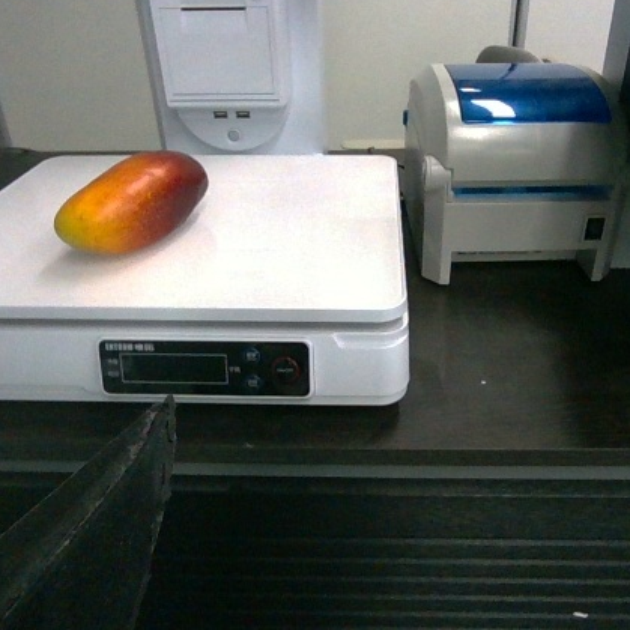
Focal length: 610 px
the scale depth (from camera): 45.1 cm
the mango grip opening: 5.8 cm
the mango measured length: 11.0 cm
depth at the label printer: 50.5 cm
